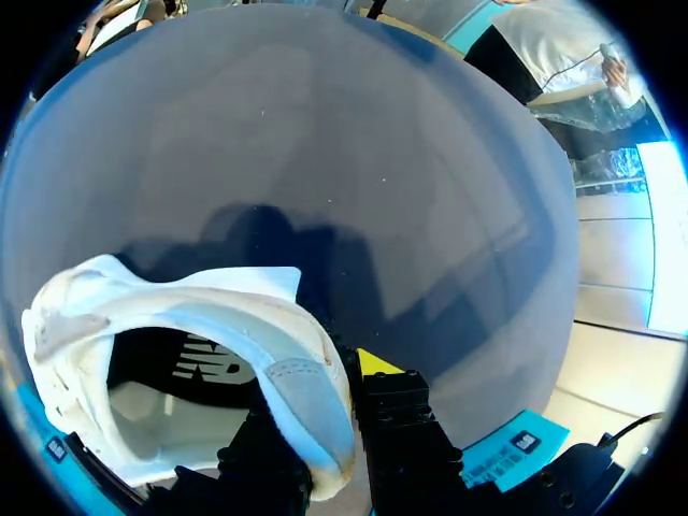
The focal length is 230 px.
point [237, 209] depth (from camera) (cm) ... 15
the beige shoe at [172, 321] depth (from camera) (cm) ... 8
point [474, 102] depth (from camera) (cm) ... 22
point [213, 102] depth (from camera) (cm) ... 14
point [417, 131] depth (from camera) (cm) ... 19
point [428, 148] depth (from camera) (cm) ... 19
distance between point [417, 131] and the beige shoe at [172, 321] (cm) ... 25
further back: point [517, 195] or point [444, 370] ... point [517, 195]
